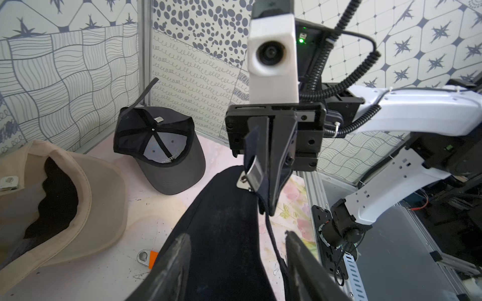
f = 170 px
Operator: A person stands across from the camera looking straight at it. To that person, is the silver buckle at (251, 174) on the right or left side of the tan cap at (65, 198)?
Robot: Left
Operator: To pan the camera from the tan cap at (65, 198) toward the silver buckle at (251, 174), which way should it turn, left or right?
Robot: Right
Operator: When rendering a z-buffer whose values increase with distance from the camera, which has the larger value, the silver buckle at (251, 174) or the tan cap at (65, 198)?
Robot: The tan cap
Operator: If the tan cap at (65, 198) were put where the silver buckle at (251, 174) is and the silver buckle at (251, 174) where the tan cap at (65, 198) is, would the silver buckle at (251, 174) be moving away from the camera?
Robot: Yes
